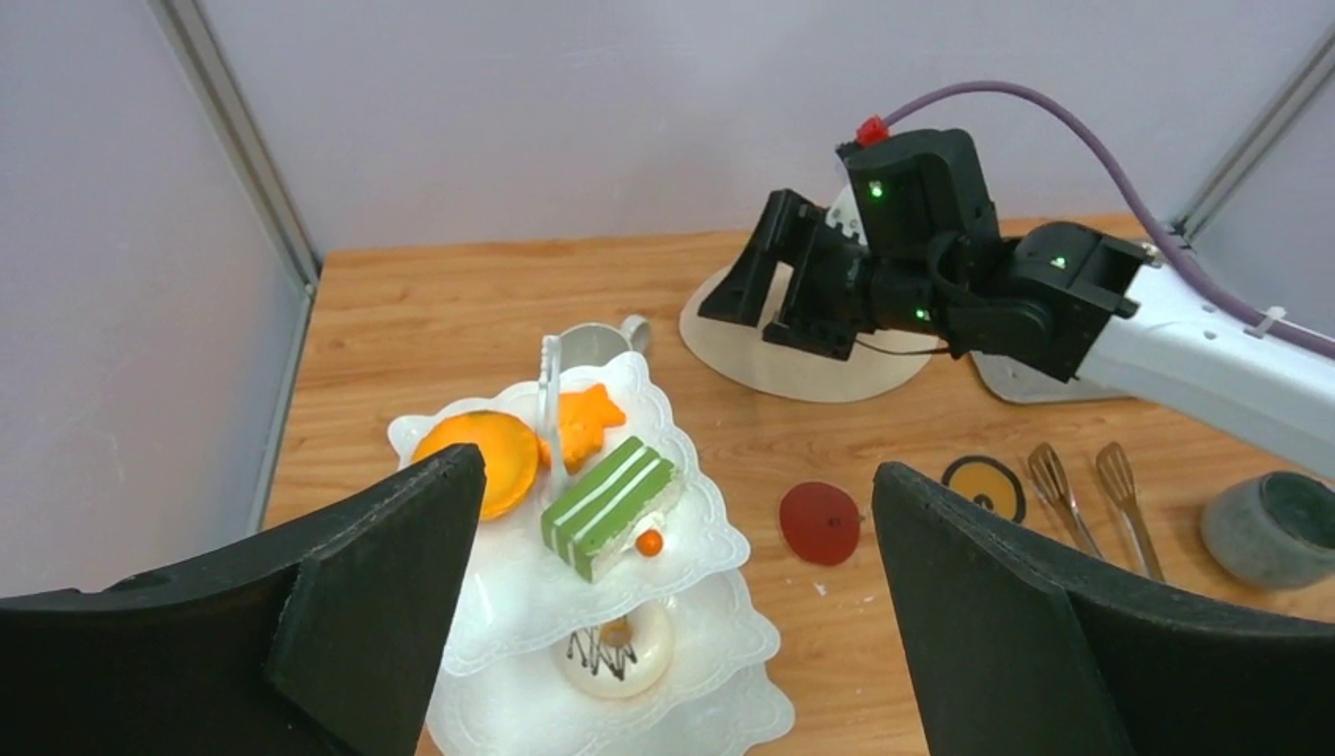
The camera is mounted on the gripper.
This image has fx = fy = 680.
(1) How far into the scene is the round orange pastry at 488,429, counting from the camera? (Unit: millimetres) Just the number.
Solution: 337
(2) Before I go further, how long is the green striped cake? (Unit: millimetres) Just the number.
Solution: 68
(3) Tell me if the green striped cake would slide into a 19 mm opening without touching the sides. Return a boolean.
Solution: false
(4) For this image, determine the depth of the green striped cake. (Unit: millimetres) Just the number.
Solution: 321
